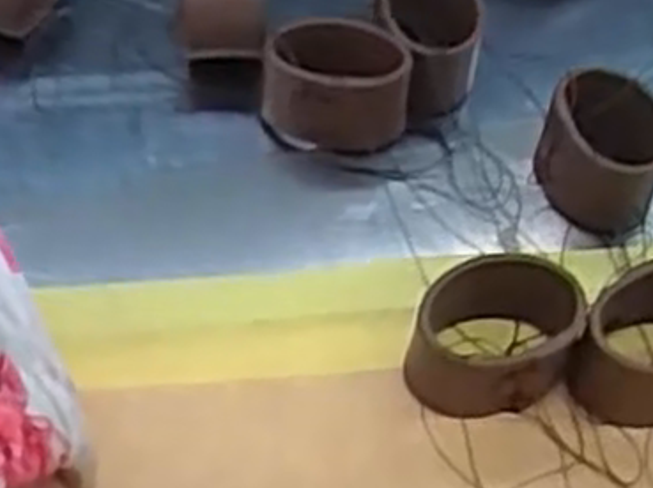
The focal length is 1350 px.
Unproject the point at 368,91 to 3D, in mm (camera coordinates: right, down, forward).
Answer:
(9, -32, 279)

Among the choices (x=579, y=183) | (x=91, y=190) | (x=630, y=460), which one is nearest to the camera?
(x=630, y=460)

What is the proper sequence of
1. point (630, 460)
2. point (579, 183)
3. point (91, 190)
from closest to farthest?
1. point (630, 460)
2. point (579, 183)
3. point (91, 190)

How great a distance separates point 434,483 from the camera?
0.238m

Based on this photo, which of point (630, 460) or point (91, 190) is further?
point (91, 190)

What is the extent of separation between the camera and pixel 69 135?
0.984 feet

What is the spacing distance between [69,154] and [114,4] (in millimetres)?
42

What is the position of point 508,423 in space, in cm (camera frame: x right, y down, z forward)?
(3.3, 3.3, 24.9)

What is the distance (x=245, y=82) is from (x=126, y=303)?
0.222 ft

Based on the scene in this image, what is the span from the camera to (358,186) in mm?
287

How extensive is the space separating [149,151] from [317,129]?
0.038 m

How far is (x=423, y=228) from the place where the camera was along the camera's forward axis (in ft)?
0.933

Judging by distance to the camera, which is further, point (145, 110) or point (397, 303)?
point (145, 110)

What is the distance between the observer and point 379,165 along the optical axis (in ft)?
0.947

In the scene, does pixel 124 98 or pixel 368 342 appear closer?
pixel 368 342

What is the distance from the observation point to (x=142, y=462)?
0.231 m

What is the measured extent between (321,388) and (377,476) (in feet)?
0.070

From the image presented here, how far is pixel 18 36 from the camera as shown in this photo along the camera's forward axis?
0.981 feet

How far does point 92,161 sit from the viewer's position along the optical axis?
11.83 inches

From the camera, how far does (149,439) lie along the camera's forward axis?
23.5cm

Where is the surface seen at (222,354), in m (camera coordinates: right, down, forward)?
(-0.019, 0.021, 0.251)

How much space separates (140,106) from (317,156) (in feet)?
0.136

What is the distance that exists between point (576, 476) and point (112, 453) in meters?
0.082
